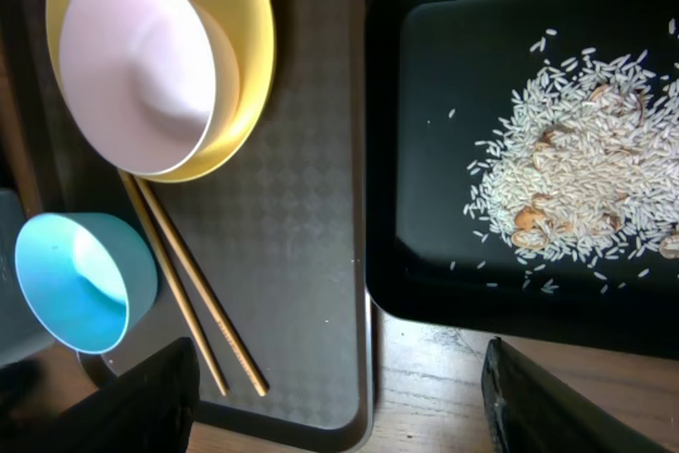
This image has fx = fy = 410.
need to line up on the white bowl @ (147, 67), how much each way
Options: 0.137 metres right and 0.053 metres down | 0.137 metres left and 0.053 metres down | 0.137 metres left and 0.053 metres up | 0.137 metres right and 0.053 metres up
0.137 metres left and 0.053 metres up
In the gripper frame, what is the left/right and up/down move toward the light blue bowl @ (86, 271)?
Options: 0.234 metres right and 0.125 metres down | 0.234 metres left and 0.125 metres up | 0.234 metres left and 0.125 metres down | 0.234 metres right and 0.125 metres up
0.234 metres left and 0.125 metres down
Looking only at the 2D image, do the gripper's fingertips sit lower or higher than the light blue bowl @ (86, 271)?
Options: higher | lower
lower
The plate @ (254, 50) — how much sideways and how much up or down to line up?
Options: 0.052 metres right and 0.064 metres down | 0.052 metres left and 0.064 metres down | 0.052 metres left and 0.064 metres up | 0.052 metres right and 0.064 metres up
0.052 metres left and 0.064 metres up
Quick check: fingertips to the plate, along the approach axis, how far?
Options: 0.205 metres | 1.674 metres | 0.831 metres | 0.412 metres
0.205 metres
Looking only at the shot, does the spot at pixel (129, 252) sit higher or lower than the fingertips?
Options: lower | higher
higher
